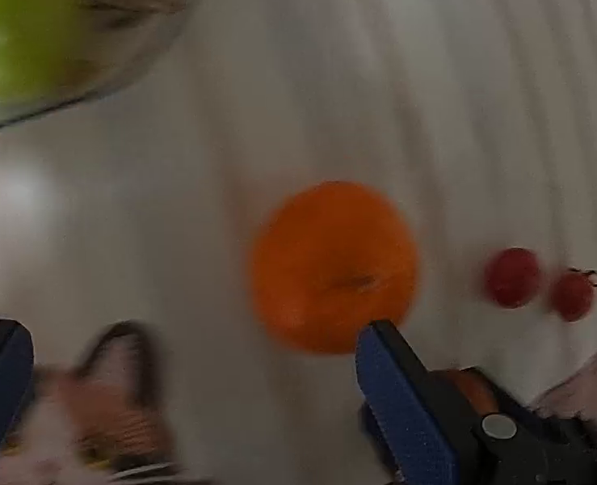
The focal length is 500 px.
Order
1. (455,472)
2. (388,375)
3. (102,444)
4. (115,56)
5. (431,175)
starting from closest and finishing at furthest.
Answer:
(455,472) < (388,375) < (115,56) < (102,444) < (431,175)

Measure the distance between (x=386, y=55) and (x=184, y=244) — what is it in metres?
0.118

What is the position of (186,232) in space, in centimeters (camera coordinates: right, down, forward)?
(-4.3, -0.4, 18.6)

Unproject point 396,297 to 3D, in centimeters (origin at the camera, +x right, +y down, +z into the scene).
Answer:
(3.4, 1.9, 16.8)

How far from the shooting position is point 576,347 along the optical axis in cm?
26.4

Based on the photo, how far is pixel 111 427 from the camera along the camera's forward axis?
186 mm

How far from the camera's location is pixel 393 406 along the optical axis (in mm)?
101

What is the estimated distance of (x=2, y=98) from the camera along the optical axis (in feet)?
0.388

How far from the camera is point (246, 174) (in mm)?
191

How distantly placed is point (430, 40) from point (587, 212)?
139mm

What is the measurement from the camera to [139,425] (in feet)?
0.621

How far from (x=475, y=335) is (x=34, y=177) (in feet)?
0.695

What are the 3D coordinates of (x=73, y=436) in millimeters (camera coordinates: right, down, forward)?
(-89, 84, 181)

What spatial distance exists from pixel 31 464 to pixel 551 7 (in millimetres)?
349

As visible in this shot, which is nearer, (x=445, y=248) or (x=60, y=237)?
(x=60, y=237)

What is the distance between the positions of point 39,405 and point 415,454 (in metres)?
0.155

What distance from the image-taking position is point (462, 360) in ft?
0.768

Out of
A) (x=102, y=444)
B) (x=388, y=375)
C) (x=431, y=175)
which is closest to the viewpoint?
(x=388, y=375)

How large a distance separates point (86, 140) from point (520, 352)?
237mm

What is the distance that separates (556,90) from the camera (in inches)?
9.40

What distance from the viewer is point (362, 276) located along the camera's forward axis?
16.3cm

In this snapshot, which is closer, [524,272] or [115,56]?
[115,56]

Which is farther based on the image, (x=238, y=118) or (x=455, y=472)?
(x=238, y=118)
